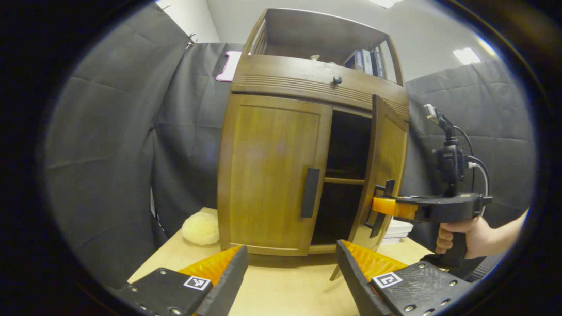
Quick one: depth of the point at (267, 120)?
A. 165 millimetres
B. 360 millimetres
B.
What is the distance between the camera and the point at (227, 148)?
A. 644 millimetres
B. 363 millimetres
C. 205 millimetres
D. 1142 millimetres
B.
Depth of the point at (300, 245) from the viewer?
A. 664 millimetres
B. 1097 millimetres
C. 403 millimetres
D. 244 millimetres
C.
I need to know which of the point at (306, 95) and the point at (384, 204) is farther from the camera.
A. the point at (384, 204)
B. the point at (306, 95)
B.
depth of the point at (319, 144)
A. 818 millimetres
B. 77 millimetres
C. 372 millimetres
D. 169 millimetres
C.
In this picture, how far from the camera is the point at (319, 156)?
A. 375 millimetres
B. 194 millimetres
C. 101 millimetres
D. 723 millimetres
A.
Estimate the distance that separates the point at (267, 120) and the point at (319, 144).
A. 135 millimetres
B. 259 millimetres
A.
